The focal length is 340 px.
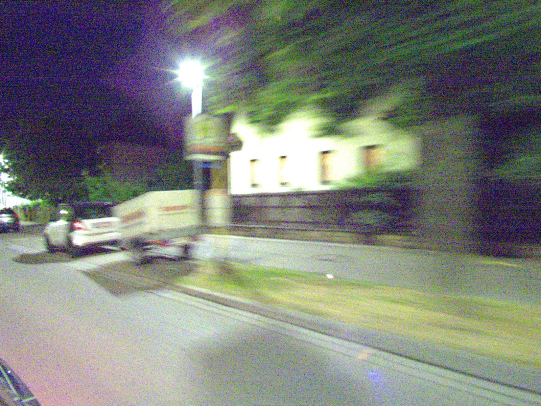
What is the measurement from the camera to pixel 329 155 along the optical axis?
546 inches

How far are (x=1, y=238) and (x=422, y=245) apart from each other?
1835cm

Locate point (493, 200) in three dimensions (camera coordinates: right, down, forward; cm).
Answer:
(476, -5, 723)

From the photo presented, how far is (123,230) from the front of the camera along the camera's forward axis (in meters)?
8.47

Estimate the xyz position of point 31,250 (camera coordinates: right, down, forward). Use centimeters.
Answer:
(-833, 161, 1173)

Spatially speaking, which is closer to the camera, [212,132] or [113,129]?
[212,132]

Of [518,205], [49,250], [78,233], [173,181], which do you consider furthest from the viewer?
[173,181]

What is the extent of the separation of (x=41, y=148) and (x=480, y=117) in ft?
91.7

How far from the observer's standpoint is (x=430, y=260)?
6.92m

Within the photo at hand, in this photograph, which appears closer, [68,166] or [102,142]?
[68,166]

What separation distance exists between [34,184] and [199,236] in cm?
2291

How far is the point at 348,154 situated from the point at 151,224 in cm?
812

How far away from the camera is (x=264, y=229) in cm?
1133

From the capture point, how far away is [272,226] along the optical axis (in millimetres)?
11044

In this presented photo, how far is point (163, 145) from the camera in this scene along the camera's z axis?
32.8 meters

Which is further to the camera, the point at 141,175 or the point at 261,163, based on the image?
the point at 141,175

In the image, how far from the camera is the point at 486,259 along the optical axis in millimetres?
6719

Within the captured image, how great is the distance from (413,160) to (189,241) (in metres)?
7.75

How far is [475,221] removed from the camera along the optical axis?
24.3ft

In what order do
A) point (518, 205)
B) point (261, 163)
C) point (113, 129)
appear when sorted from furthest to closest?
point (113, 129) > point (261, 163) > point (518, 205)

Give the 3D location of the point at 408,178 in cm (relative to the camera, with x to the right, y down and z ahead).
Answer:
(341, -59, 838)

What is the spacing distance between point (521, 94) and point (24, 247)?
593 inches

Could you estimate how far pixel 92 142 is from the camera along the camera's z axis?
1083 inches
